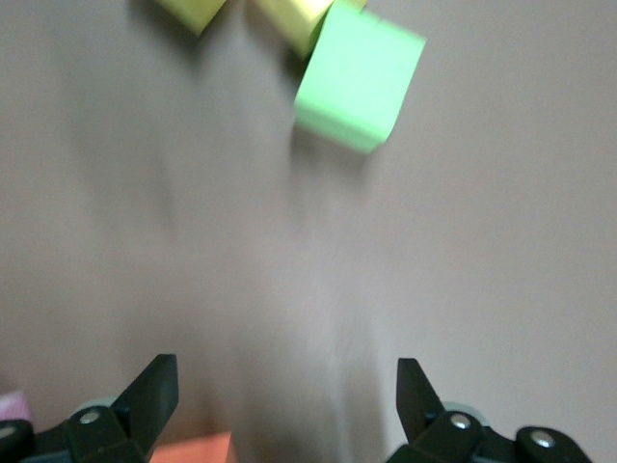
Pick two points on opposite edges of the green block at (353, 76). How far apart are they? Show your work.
Real span ≈ 5.9 cm
Opposite edges: (310, 60), (404, 95)
Span in pixels = √((404 − 310)² + (95 − 60)²) = 100 px
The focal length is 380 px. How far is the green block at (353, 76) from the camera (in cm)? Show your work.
Distance from the camera = focal length × real span ÷ span in pixels = 380 × 5.9 ÷ 100 = 22.4 cm
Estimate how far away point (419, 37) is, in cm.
27.6
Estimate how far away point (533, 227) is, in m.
0.296
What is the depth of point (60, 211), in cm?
26.5
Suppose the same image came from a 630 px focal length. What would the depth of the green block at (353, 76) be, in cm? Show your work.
Distance from the camera = focal length × real span ÷ span in pixels = 630 × 5.9 ÷ 100 = 37.2 cm
